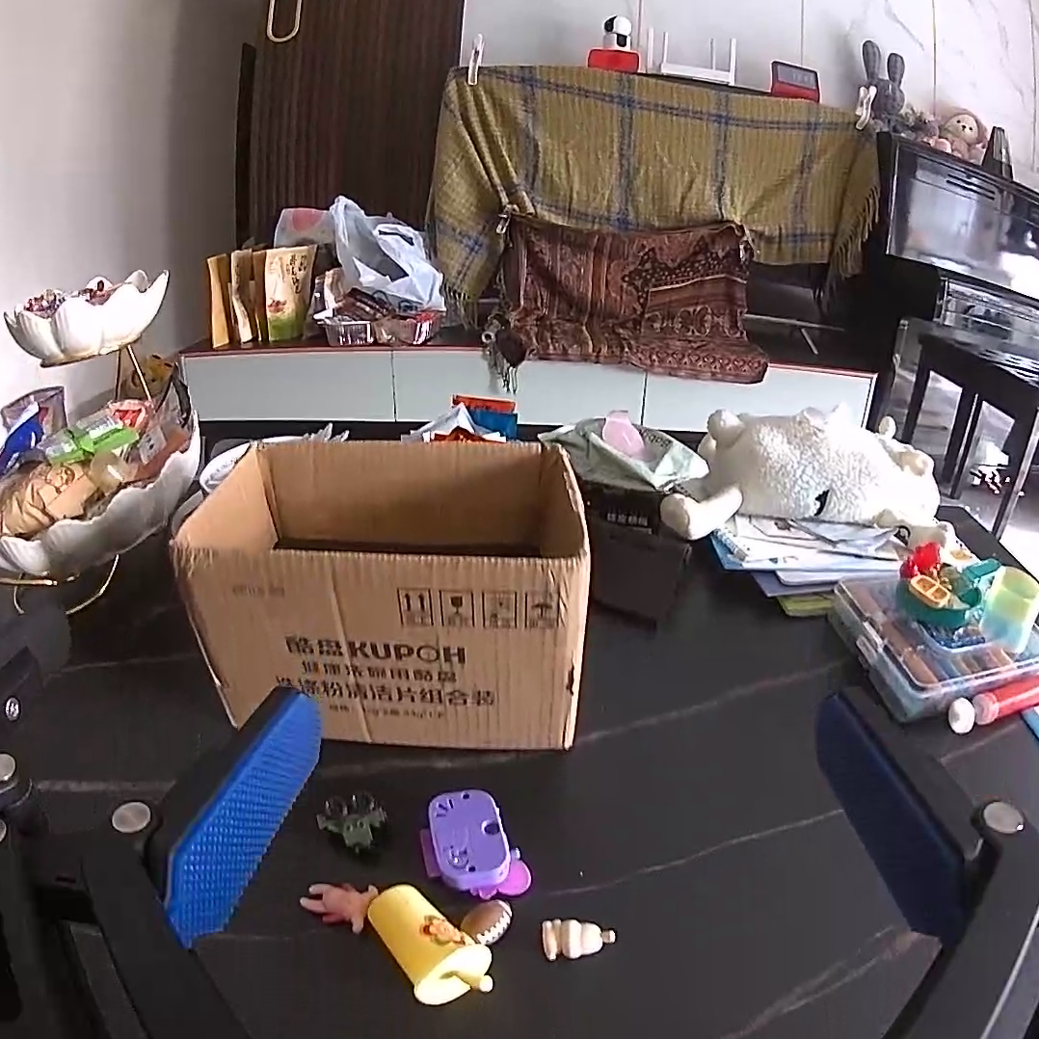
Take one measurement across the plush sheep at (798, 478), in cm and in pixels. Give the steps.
True size ≈ 10.5 cm
Endpoints: (796, 415), (800, 518)
Size in the image = √((800 - 796)² + (518 - 415)²) = 103 px
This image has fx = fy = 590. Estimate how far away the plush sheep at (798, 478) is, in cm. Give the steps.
Depth = focal length × true size / size in the image = 590 × 10.5 / 103 = 60.1 cm
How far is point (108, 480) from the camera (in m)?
0.416
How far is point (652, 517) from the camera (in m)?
0.581
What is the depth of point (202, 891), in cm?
6.1
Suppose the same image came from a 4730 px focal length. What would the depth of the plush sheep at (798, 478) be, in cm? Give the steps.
Depth = focal length × true size / size in the image = 4730 × 10.5 / 103 = 482.2 cm
